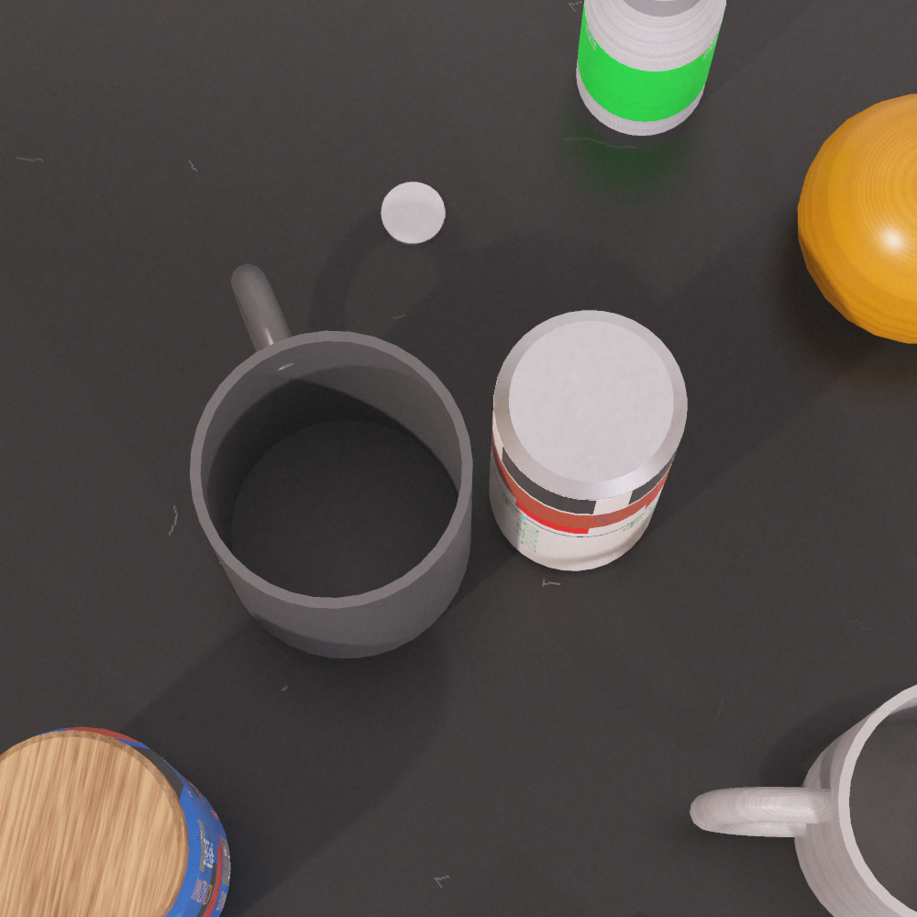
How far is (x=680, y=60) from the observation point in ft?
2.809

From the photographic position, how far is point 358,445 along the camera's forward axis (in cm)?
90.1

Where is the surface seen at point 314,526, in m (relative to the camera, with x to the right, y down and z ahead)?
(-0.045, 0.022, 0.895)

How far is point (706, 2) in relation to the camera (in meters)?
0.841

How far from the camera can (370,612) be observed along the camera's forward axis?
0.800 meters

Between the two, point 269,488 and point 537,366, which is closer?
point 537,366

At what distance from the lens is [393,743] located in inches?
34.89

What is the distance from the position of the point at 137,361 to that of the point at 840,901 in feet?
0.919

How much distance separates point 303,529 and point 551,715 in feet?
0.321

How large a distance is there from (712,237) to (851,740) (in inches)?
7.89

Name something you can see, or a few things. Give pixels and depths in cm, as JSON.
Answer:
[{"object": "coin", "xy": [413, 213], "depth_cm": 91.7}]

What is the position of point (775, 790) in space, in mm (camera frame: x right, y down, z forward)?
(89, 93, 793)

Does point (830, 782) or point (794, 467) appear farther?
point (794, 467)

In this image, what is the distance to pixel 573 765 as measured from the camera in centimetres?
88.5

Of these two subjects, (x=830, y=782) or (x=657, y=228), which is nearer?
(x=830, y=782)

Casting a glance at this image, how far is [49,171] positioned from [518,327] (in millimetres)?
162

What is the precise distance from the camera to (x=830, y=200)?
0.860 meters

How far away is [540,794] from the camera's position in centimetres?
88.3
